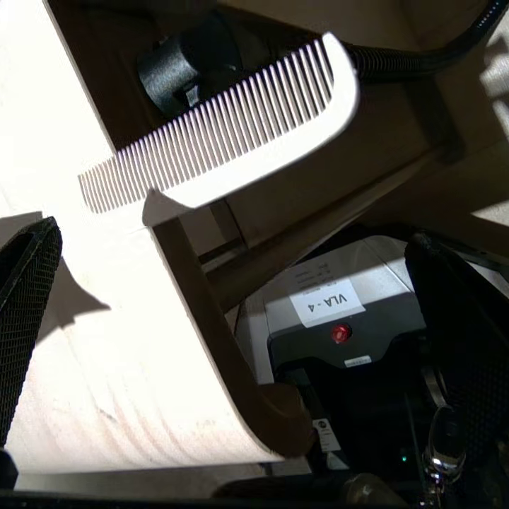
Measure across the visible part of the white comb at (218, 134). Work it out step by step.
Physical span ≈ 2.8 cm
Edge pixels: (201, 103), (247, 184)
Span in the image = √((247 - 201)² + (184 - 103)²) = 93 px
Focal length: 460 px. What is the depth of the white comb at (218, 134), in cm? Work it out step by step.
Distance from the camera = focal length × physical span / span in the image = 460 × 2.8 / 93 = 13.8 cm
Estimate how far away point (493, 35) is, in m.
0.685
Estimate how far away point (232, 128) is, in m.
0.130
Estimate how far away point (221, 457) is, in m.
0.182
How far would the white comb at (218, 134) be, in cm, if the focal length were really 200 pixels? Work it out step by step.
Distance from the camera = focal length × physical span / span in the image = 200 × 2.8 / 93 = 6.0 cm
